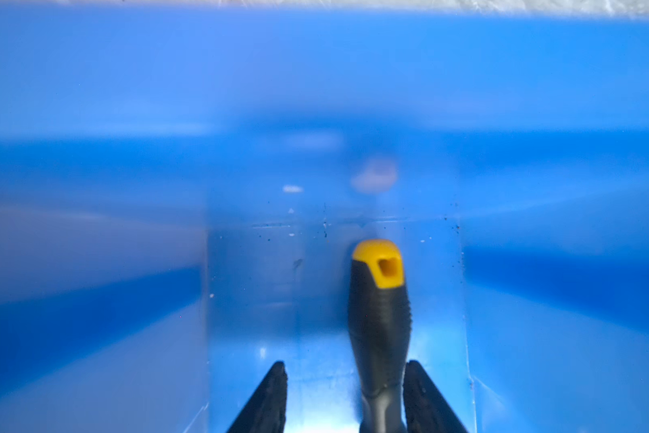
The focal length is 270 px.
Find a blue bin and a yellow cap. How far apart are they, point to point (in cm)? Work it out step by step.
Blue bin: at (572, 336), depth: about 8.2 cm
Yellow cap: at (376, 252), depth: about 11.3 cm
Offset across the image: about 6.0 cm
Depth offset = 11.3 - 8.2 = 3.1 cm
Distance = sqrt(offset across the image^2 + depth offset^2) = sqrt(6.0^2 + 3.1^2) = 6.8 cm
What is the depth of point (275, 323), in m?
0.129
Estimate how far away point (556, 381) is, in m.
0.088
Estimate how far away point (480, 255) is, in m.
0.125
